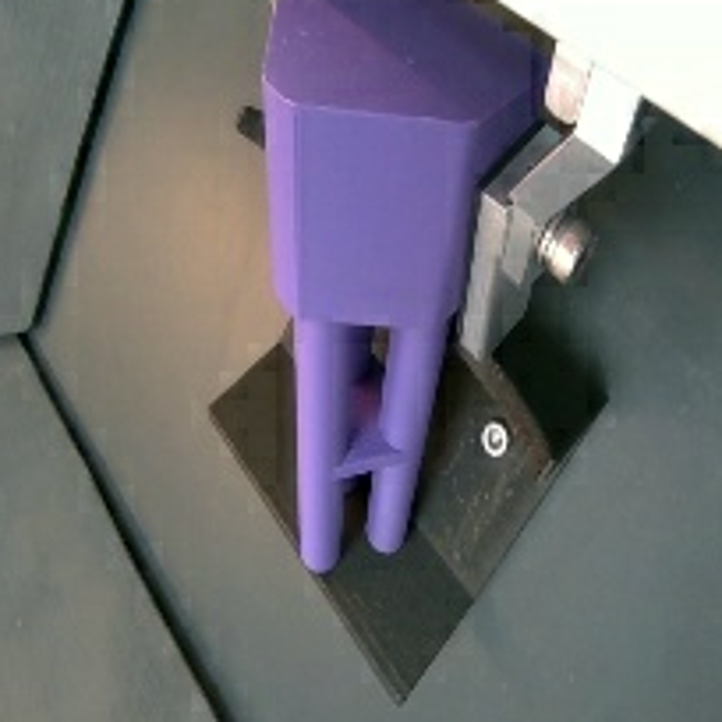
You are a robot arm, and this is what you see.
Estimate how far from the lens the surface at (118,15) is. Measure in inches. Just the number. 11.9
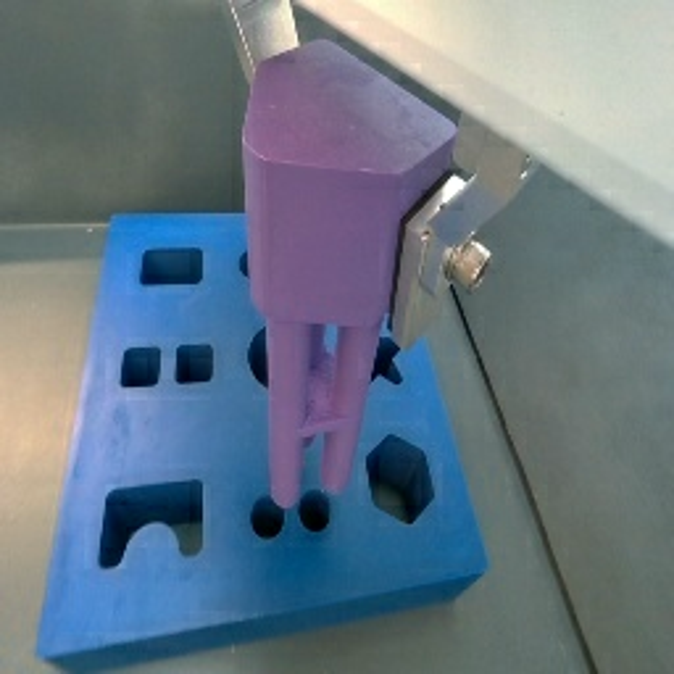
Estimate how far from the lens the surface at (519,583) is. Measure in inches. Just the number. 10.9
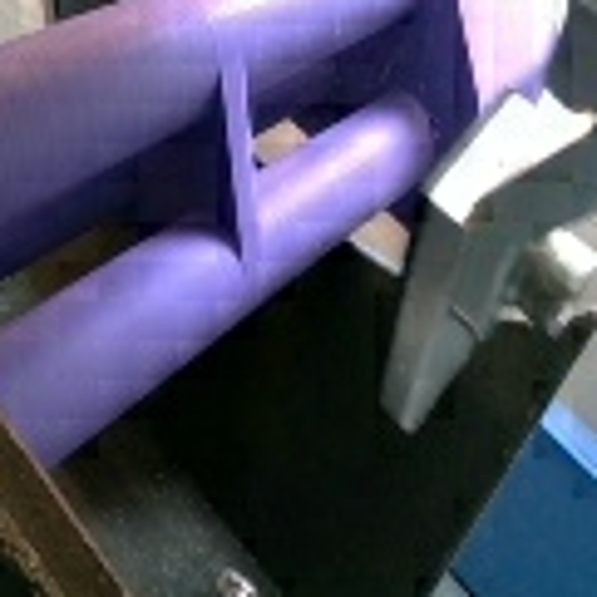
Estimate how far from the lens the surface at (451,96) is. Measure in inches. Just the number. 6.2
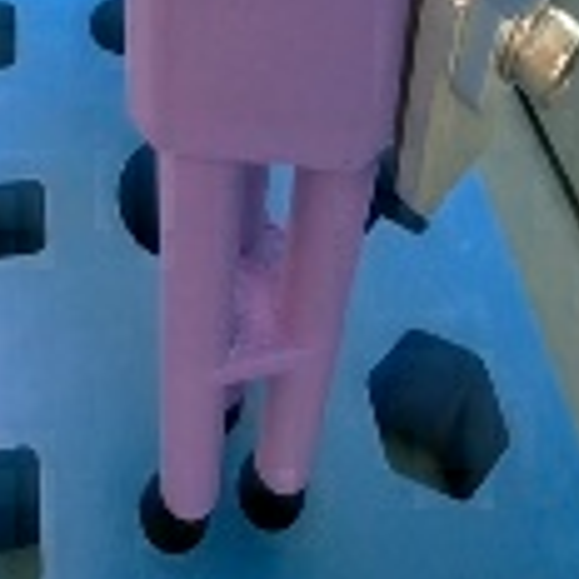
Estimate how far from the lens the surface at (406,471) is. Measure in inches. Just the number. 10.9
